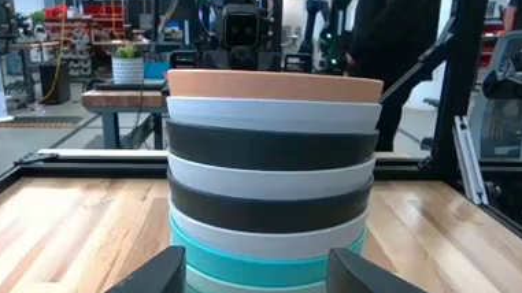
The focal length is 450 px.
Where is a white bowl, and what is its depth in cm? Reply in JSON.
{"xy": [280, 115], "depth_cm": 23.8}
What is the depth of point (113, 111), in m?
1.79
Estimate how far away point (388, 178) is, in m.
0.77
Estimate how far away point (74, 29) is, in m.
5.32
